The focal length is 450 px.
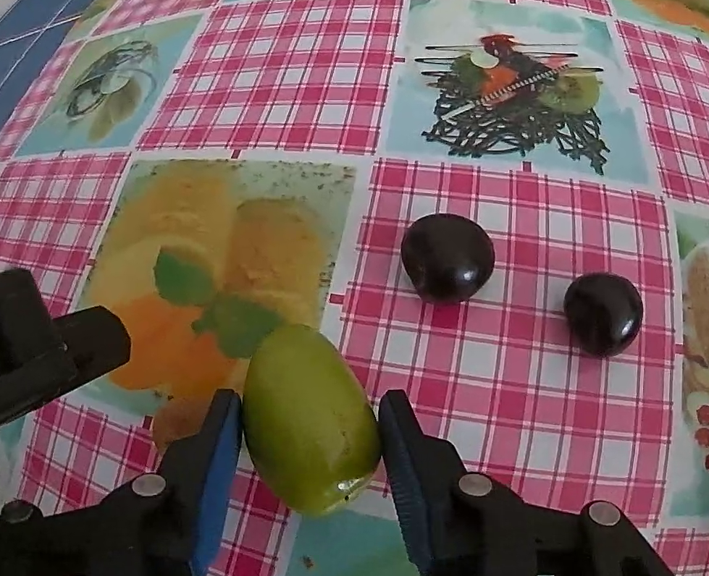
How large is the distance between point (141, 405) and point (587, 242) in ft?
0.570

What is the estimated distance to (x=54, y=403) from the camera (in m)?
0.151

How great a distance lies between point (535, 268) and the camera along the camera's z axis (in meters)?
0.145

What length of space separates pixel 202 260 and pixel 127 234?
45 mm

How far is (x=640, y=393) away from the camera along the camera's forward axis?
0.123 meters

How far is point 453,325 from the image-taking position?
14.2 cm

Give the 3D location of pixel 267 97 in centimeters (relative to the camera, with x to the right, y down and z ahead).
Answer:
(-4.0, -9.1, 19.6)

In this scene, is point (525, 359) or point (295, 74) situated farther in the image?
point (295, 74)

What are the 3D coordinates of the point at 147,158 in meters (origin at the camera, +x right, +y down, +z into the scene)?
(-0.099, -0.063, 0.192)

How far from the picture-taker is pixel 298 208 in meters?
0.168

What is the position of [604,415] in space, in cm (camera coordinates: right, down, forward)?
(8.1, 4.0, 12.3)

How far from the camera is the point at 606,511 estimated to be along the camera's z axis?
6.5cm

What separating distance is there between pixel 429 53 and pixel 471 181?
78 mm

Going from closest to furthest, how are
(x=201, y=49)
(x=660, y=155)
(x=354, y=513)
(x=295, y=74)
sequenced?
(x=354, y=513) → (x=660, y=155) → (x=295, y=74) → (x=201, y=49)

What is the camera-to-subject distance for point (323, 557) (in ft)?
0.390

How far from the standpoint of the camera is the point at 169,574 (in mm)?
58

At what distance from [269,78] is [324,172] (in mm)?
71

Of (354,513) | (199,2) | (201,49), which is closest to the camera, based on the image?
(354,513)

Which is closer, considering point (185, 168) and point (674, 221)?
point (674, 221)

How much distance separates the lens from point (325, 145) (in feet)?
0.583

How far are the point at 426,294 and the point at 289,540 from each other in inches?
3.47

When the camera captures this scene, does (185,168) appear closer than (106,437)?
No

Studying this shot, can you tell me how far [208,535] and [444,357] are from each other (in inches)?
3.66
